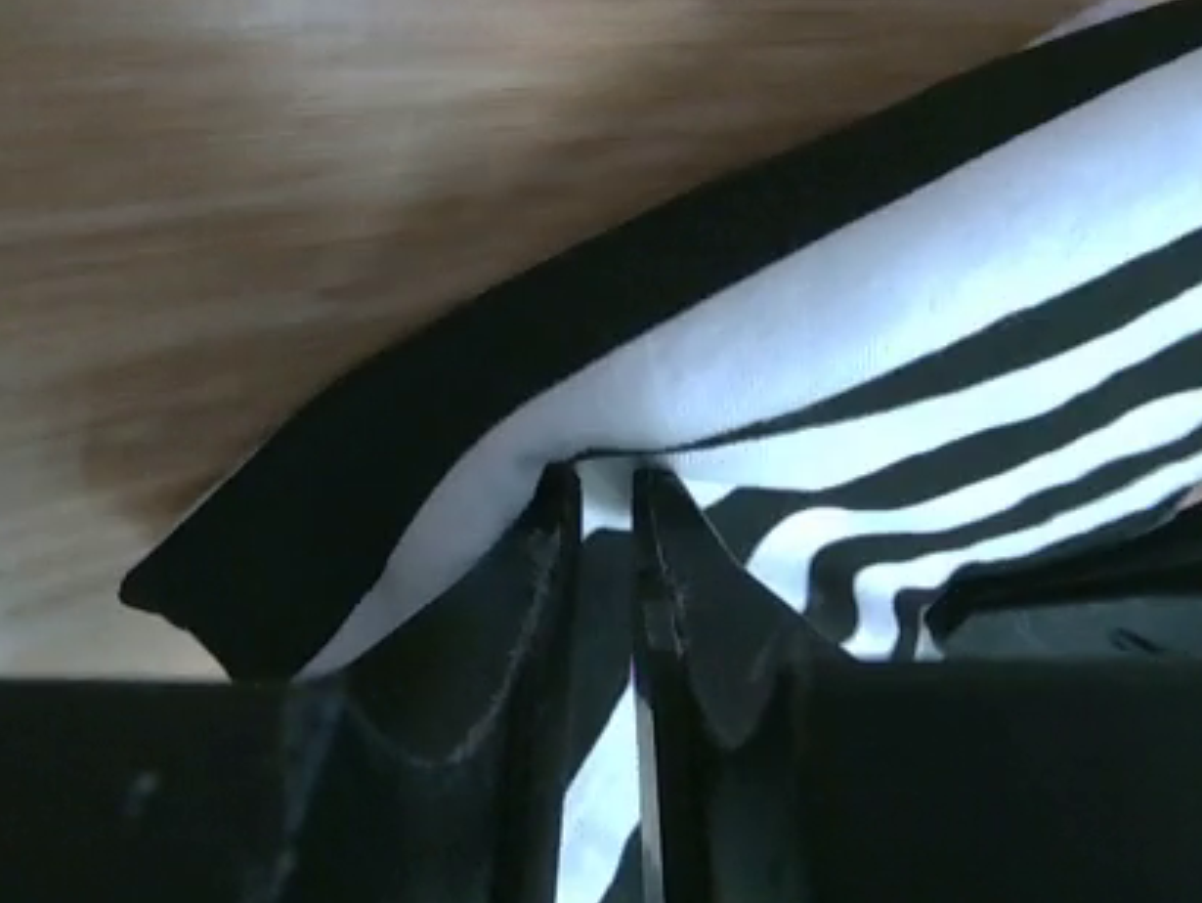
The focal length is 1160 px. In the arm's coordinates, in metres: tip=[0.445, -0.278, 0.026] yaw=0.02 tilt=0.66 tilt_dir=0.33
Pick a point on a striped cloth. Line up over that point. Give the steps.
Striped cloth: pixel (965, 329)
Where the gripper would land: (571, 435)
Gap right in the image: about 0.033 m
Gap up in the image: about 0.023 m
Image right, in the arm's axes = (cos(yaw), sin(yaw)) = (cos(0.02), sin(0.02)) = (1.000, 0.020)
Image up, in the arm's axes = (-sin(yaw), cos(yaw)) = (-0.020, 1.000)
Move = gap right * image right + gap up * image up = 0.033 * (1.000, 0.020) + 0.023 * (-0.020, 1.000) = (0.033, 0.024) m
Goal = tip + move = (0.445, -0.278) + (0.033, 0.024) = (0.478, -0.254) m
Length of the move = sqrt(0.033^2 + 0.024^2) = 0.041 m
Already lined up (within 0.02 m)? 0.041 >= 0.02, so no
